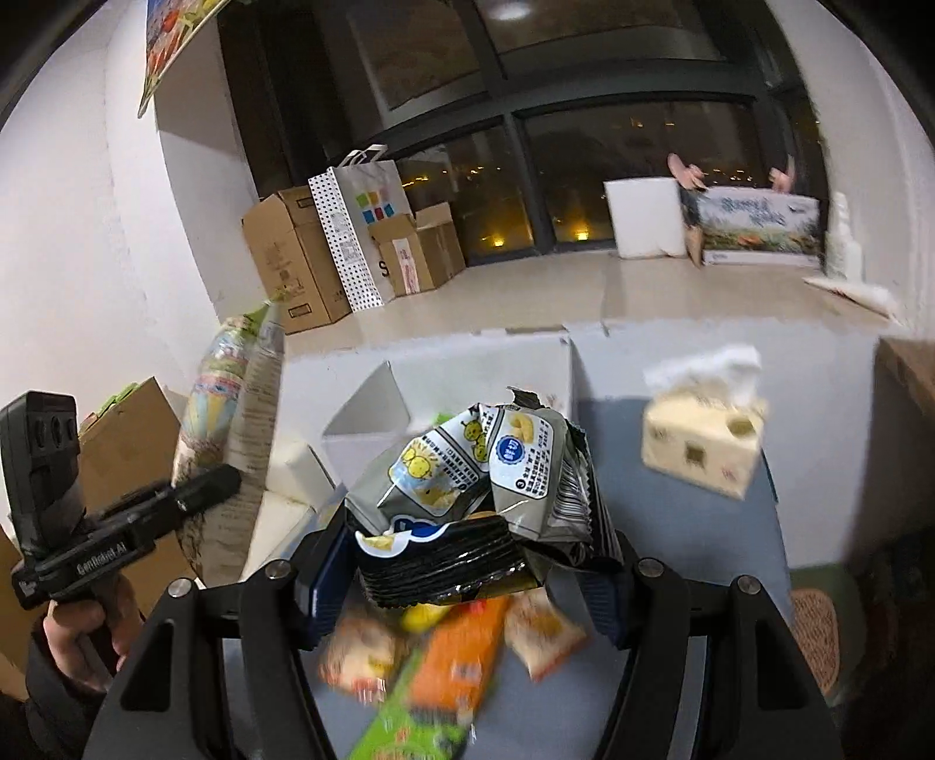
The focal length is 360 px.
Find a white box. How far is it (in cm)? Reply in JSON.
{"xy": [401, 399], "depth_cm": 59.1}
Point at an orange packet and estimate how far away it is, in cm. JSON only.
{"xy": [449, 684], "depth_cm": 21.0}
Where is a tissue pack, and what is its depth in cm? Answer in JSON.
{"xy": [706, 442], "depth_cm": 29.4}
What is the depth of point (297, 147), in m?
0.938
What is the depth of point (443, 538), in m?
0.081
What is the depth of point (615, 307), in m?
0.477
